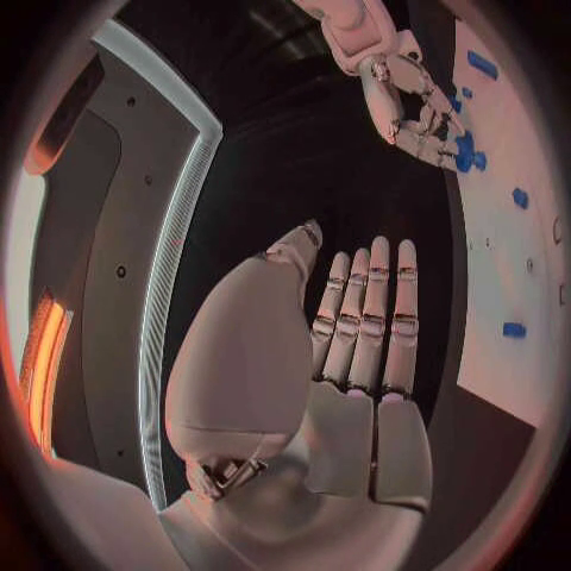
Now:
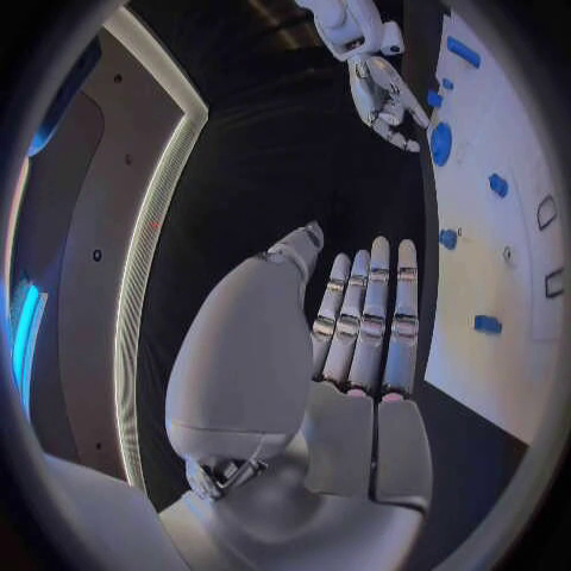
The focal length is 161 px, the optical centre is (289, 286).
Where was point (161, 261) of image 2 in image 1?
[184, 276]
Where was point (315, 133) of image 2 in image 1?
[332, 143]
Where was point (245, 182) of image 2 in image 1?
[266, 196]
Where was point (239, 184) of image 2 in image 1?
[260, 199]
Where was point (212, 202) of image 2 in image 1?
[233, 218]
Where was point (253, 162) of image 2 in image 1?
[273, 176]
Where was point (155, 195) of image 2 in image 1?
[175, 213]
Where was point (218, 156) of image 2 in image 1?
[236, 172]
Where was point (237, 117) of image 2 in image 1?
[252, 132]
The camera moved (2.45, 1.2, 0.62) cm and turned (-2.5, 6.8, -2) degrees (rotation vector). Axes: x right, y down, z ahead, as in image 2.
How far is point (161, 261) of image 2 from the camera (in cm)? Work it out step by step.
In image 1: (184, 276)
Lens distortion: too large to triangulate
Depth ~ 83.2 cm
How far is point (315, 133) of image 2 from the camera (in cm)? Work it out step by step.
In image 1: (332, 143)
Lens distortion: too large to triangulate
Depth ~ 61.1 cm
